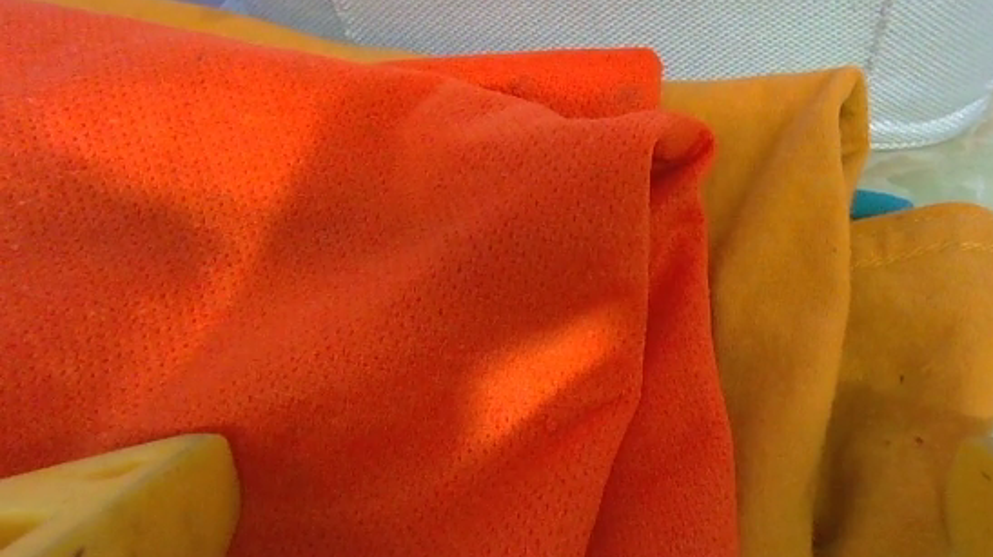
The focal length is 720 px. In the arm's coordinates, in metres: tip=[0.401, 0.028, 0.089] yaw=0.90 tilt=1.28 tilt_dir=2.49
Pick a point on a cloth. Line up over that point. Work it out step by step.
Cloth: at (877, 338)
Where the gripper would land: (589, 429)
Offset right in the image ≈ 0.045 m
Offset up in the image ≈ 0.020 m
Image right, in the arm's axes = (cos(yaw), sin(yaw)) = (cos(0.90), sin(0.90)) = (0.622, 0.783)
Image up, in the arm's axes = (-sin(yaw), cos(yaw)) = (-0.783, 0.622)
Move = offset right · image right + offset up · image up = 0.045 · (0.622, 0.783) + 0.020 · (-0.783, 0.622) = (0.012, 0.048) m
Target = tip + move = (0.401, 0.028) + (0.012, 0.048) = (0.413, 0.076) m
Length of the move = √(0.012² + 0.048²) = 0.049 m
Lined up already (within 0.02 m)? 0.049 ≥ 0.02, so no
